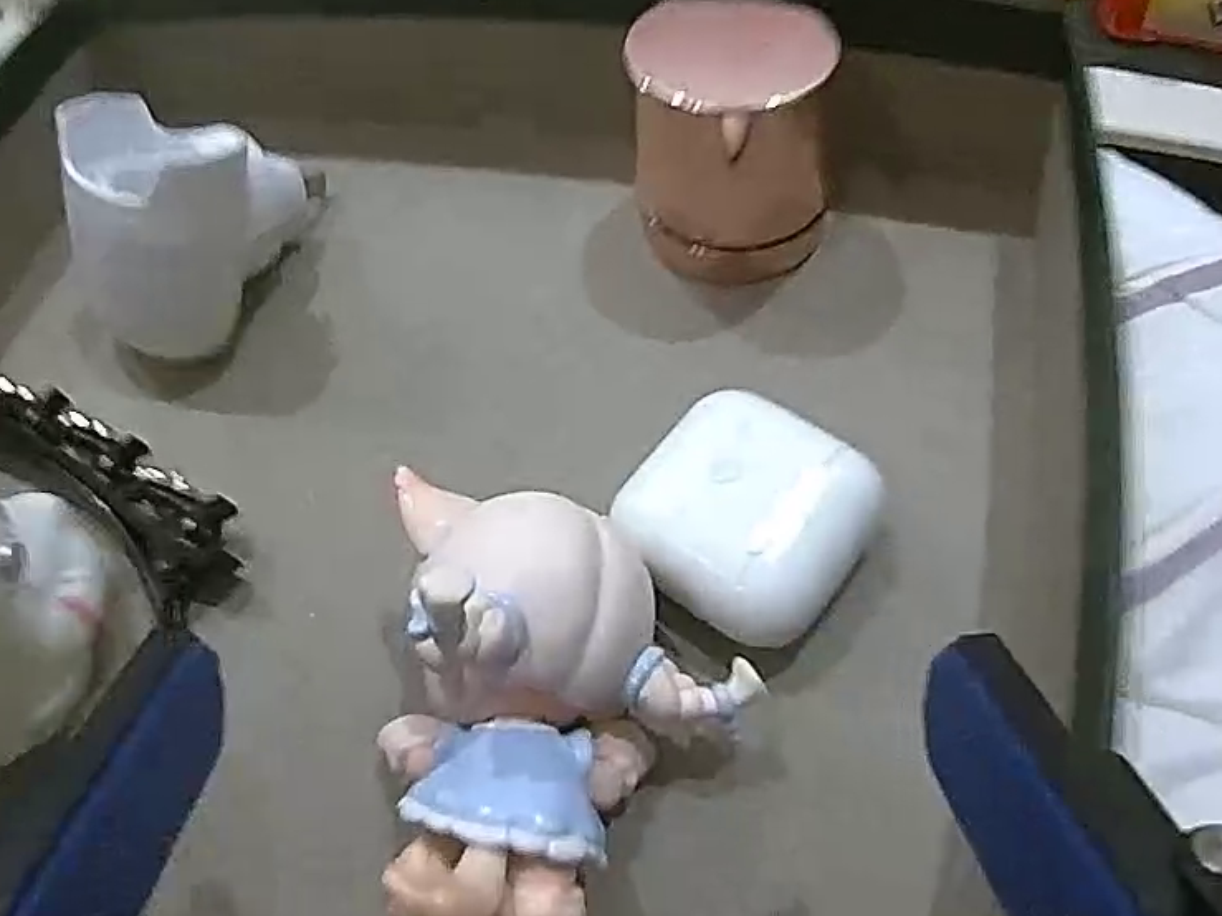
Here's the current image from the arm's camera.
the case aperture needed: 0.042 m
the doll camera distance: 0.151 m
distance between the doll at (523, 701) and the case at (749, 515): 0.051 m
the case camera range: 0.172 m
